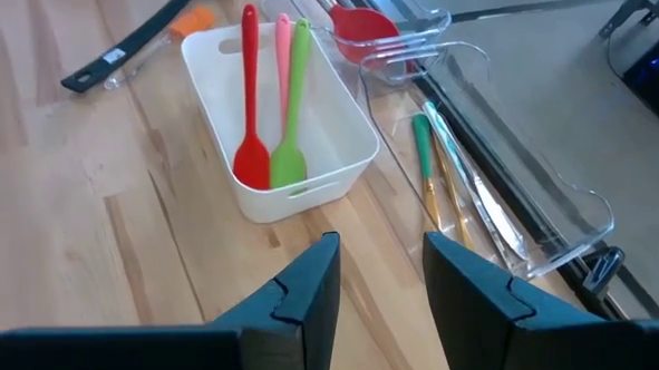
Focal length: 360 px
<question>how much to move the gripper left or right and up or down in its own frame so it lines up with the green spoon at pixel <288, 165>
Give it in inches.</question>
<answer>Move the gripper 3.1 inches left and 2.1 inches down.</answer>
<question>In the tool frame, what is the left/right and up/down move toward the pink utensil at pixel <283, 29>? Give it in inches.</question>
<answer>You'd move 3.5 inches left and 3.1 inches up.</answer>
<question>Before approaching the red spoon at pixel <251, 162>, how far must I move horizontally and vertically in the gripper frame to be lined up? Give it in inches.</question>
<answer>In the gripper's own frame, pointing the fingers straight at the red spoon at pixel <251, 162> calls for a shift of 4.5 inches left and 1.8 inches down.</answer>
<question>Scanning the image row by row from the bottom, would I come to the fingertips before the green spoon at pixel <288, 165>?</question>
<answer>Yes.</answer>
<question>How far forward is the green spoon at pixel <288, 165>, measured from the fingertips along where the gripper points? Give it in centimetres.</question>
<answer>Around 25.7 centimetres to go.</answer>
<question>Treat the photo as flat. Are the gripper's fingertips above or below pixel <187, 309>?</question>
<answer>The gripper's fingertips appear above pixel <187, 309> in the photo.</answer>
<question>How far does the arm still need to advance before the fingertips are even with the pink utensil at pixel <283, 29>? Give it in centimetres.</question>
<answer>About 32.8 centimetres along the axis.</answer>
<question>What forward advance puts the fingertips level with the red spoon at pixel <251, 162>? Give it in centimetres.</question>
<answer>Roughly 25.1 centimetres ahead of the tips.</answer>
